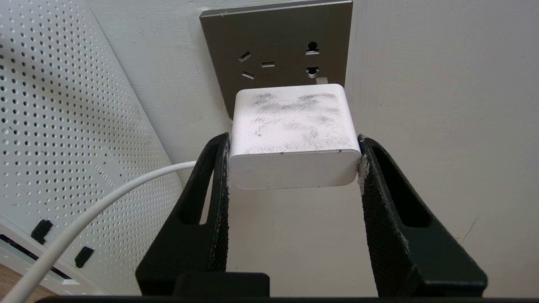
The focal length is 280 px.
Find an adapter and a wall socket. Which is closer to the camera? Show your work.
Adapter: at (294, 135), depth ≈ 11.9 cm
Wall socket: at (278, 59), depth ≈ 17.4 cm
Depths: 11.9 < 17.4
Closer: adapter
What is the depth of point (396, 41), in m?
0.172
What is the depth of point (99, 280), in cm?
16.7
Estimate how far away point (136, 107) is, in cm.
20.3
